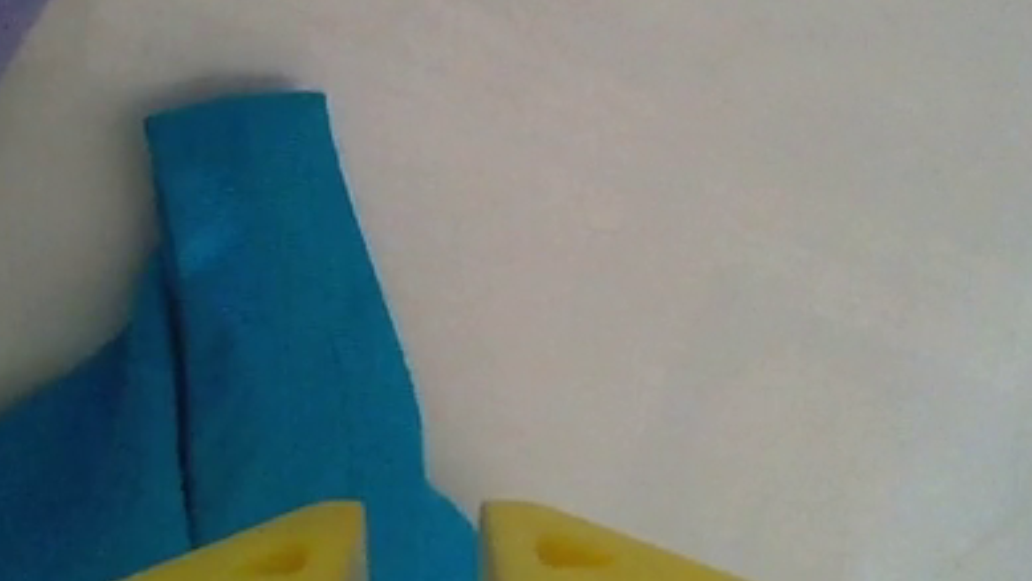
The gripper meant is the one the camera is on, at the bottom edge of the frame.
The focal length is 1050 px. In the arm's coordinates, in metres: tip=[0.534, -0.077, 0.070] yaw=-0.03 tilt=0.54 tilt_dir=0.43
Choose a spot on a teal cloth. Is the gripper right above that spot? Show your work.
Teal cloth: at (253, 393)
Going straight down, the gripper lands at: (267, 391)
Offset right in the image ≈ -0.002 m
Offset up in the image ≈ 0.000 m
Image right, in the arm's axes = (cos(yaw), sin(yaw)) = (cos(-0.03), sin(-0.03)) = (1.000, -0.030)
Image up, in the arm's axes = (-sin(yaw), cos(yaw)) = (0.030, 1.000)
Move = offset right * image right + offset up * image up = -0.002 * (1.000, -0.030) + 0.000 * (0.030, 1.000) = (-0.002, 0.000) m
New position = tip + move = (0.534, -0.077) + (-0.002, 0.000) = (0.532, -0.077) m
Distance to move = sqrt((-0.002)^2 + 0.000^2) = 0.002 m
Lined up (within 0.02 m)? 0.002 < 0.02, so yes
